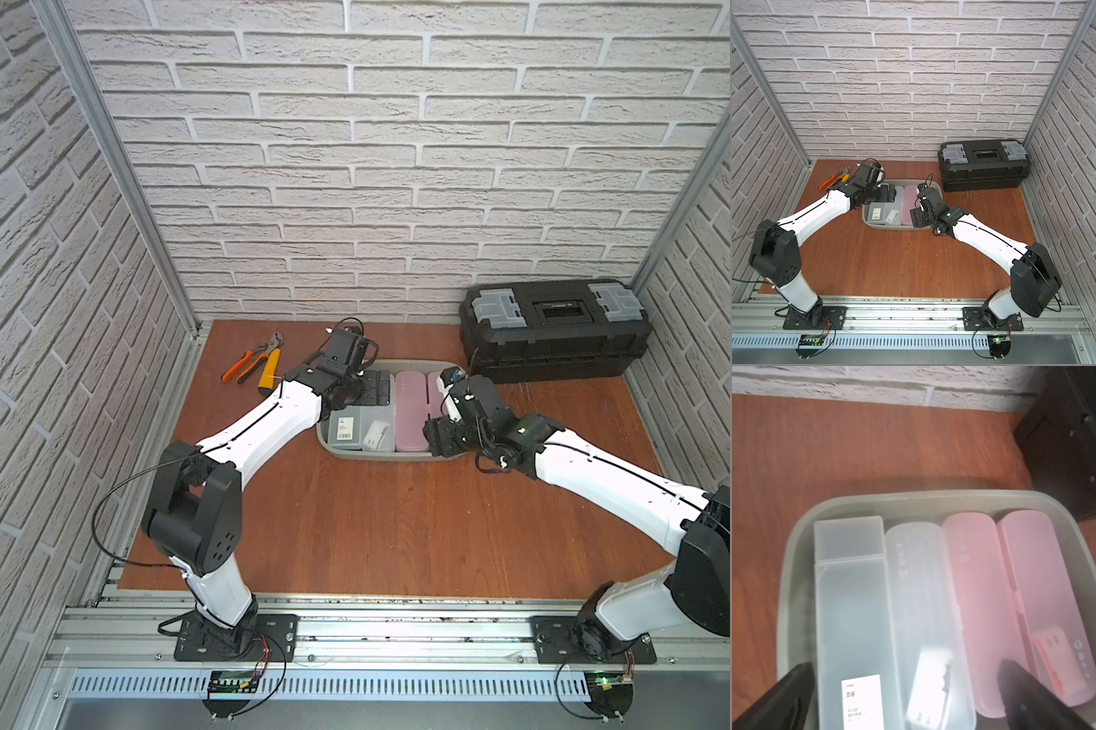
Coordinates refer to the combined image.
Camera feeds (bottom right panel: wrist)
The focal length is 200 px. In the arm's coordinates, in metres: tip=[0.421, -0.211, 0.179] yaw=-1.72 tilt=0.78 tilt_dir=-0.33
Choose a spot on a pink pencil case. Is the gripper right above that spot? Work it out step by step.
Pink pencil case: at (977, 602)
Where the gripper would land: (889, 642)
Offset right in the picture: about 0.105 m
Offset up in the picture: about 0.037 m
Picture right, in the arm's axes = (cos(yaw), sin(yaw)) = (cos(-1.72), sin(-1.72)) = (-0.149, -0.989)
Picture up, in the arm's axes = (-sin(yaw), cos(yaw)) = (0.989, -0.149)
Move = offset right * picture right + offset up * picture up = 0.105 * (-0.149, -0.989) + 0.037 * (0.989, -0.149) = (0.021, -0.109) m
Goal = tip + move = (0.421, -0.211) + (0.021, -0.109) = (0.442, -0.320) m
Distance to move = sqrt(0.021^2 + (-0.109)^2) = 0.111 m
Lined up (within 0.02 m)? 0.111 >= 0.02, so no
